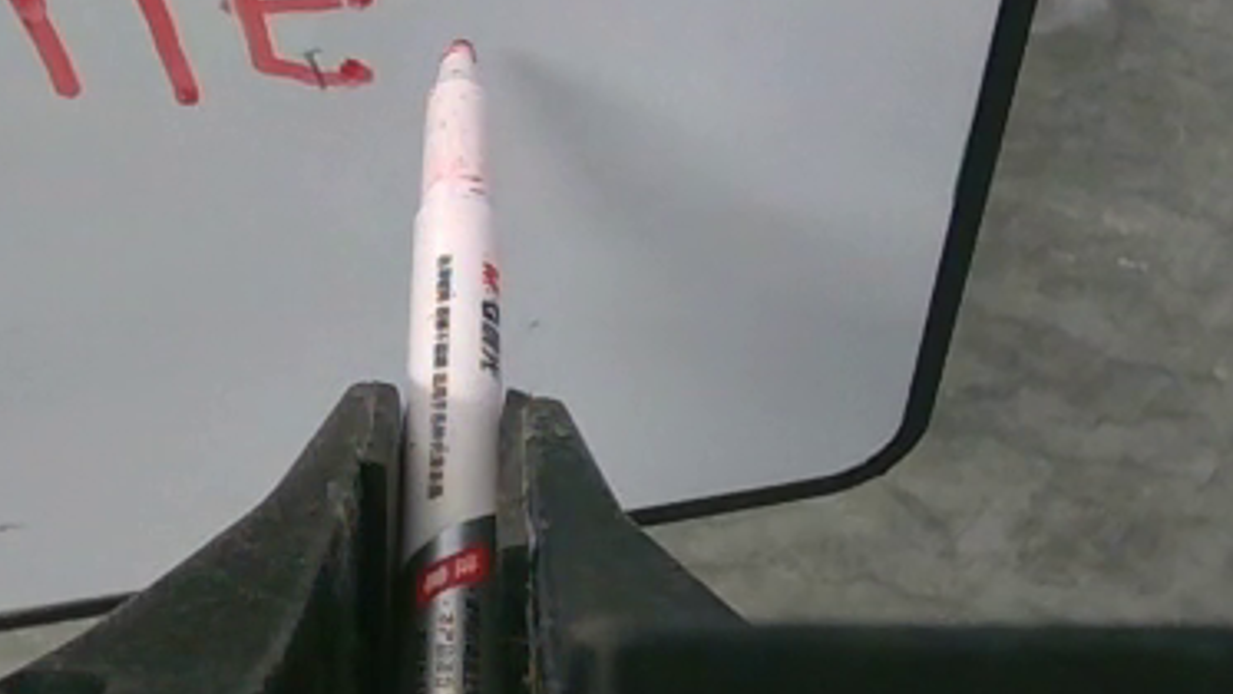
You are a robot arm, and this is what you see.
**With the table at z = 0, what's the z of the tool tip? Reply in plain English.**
The fingertips are 6.8 inches off the table.

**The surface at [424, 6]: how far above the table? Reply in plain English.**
Measured up from the table, the surface at [424, 6] is at 5.4 inches.

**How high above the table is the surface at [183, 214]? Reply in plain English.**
Relative to the table, the height of the surface at [183, 214] is 4.6 inches.

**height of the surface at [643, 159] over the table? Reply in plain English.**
Measured up from the table, the surface at [643, 159] is at 4.4 inches.

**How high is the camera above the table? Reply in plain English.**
The camera is 12.7 inches above the table.

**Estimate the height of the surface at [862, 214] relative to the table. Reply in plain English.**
Relative to the table, the height of the surface at [862, 214] is 3.9 inches.

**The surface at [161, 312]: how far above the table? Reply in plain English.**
Measured up from the table, the surface at [161, 312] is at 4.0 inches.

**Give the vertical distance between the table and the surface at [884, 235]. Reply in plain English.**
Measured up from the table, the surface at [884, 235] is at 3.8 inches.

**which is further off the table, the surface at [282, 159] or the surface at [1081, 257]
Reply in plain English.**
Of the surface at [282, 159] and the surface at [1081, 257], the surface at [282, 159] is higher.

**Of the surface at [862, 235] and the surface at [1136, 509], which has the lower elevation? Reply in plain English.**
The one that's lower is the surface at [1136, 509].

